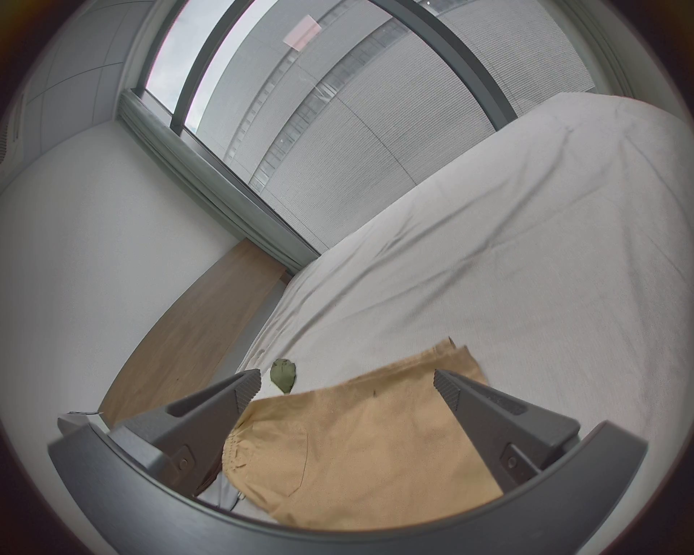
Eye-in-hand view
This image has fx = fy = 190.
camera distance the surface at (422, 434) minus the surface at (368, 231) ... -66.4 centimetres.
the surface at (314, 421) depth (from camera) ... 24.3 centimetres.
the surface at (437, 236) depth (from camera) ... 37.8 centimetres.
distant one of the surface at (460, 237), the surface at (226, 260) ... The surface at (226, 260).
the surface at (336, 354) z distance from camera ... 36.6 centimetres.
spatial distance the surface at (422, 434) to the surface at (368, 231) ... 75.6 centimetres.
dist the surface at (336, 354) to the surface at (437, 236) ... 32.9 centimetres.
